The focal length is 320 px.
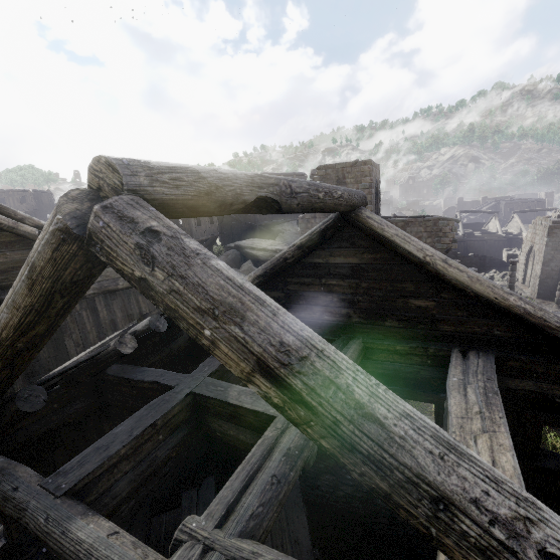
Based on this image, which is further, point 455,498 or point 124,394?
point 124,394

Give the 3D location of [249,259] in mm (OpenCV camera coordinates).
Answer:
(-2432, -1690, 26394)

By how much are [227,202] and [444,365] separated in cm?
494

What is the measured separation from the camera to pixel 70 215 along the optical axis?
77.6 inches

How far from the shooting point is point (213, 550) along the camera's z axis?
111 inches

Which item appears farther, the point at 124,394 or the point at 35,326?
the point at 124,394

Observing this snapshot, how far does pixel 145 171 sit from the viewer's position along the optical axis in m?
2.21

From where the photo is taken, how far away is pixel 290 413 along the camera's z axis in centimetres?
157

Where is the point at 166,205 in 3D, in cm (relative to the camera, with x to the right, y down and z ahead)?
(-83, -55, 237)

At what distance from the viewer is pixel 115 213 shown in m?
1.86

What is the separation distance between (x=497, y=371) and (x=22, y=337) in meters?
6.37

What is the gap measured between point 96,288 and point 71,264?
10.6m

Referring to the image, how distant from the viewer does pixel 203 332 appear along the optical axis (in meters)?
1.69

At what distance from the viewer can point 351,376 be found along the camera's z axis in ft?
5.06

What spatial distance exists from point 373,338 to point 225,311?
521 centimetres

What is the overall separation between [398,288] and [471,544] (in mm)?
4896

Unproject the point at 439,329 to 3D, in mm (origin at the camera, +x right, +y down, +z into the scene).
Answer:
(2863, 871, 5700)

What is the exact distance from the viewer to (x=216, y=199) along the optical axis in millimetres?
2736

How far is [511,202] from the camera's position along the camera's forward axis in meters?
54.3

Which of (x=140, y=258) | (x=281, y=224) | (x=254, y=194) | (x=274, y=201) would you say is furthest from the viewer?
(x=281, y=224)

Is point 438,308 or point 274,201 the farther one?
point 438,308

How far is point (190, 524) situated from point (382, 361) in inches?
169

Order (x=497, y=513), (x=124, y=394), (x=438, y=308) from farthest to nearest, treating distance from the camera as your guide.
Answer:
(x=124, y=394)
(x=438, y=308)
(x=497, y=513)
